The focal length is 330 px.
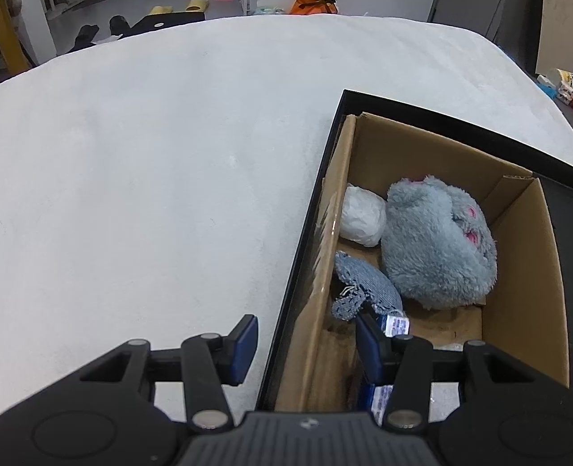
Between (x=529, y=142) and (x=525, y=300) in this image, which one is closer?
(x=525, y=300)

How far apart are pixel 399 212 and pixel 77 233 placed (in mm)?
279

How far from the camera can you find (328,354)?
0.20 metres

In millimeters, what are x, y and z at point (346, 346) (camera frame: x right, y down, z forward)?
(39, 75, 208)

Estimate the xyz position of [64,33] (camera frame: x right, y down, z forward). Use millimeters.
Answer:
(-1504, -1338, 1557)

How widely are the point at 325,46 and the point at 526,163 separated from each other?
335 millimetres

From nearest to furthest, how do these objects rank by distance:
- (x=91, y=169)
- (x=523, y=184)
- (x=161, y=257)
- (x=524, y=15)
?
1. (x=523, y=184)
2. (x=161, y=257)
3. (x=91, y=169)
4. (x=524, y=15)

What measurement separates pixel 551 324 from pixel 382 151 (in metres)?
0.16

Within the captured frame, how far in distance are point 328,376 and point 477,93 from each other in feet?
1.50

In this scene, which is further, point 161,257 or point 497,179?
point 161,257

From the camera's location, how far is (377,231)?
227mm

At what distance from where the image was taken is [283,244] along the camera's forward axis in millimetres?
267

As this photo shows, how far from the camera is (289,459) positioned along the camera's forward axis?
4.7 centimetres

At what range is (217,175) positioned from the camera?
0.30 metres

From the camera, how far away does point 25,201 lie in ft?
0.95

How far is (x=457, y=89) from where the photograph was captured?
16.30 inches

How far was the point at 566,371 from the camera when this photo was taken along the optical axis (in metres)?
0.12
